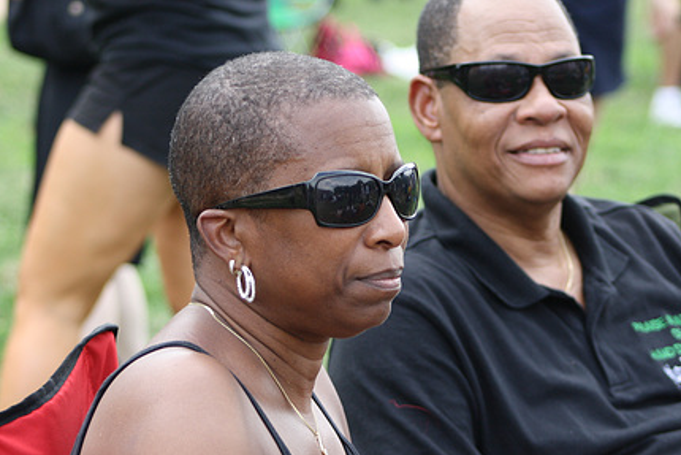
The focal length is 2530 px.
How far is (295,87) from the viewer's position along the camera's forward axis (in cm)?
334

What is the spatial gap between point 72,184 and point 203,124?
3122mm

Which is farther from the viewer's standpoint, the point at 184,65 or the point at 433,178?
the point at 184,65

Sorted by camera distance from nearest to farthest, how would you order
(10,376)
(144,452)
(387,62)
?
(144,452) → (10,376) → (387,62)

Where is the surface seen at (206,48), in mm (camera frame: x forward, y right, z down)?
(6719, -355, -475)

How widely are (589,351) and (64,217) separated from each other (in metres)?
2.04

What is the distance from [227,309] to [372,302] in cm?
21

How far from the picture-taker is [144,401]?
300 cm

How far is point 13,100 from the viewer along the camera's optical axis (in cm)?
1938

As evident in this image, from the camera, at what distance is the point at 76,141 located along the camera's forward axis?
6501 mm

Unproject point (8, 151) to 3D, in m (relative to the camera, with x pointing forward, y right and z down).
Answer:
(16.34, -2.14, -0.49)

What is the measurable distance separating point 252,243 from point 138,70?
3291 mm

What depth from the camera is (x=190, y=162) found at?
3420 millimetres

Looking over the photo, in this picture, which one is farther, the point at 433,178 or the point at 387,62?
the point at 387,62

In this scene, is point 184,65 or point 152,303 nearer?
point 184,65

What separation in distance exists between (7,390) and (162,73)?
3.02 feet

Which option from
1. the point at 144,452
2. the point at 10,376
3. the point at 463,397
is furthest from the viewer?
the point at 10,376

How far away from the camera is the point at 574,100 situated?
511 centimetres

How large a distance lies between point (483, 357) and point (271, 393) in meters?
1.06

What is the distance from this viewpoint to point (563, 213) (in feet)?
17.5

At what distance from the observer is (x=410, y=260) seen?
4741 mm

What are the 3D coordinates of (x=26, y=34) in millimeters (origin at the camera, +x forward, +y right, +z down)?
(7648, -950, -584)

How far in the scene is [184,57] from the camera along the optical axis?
6641mm
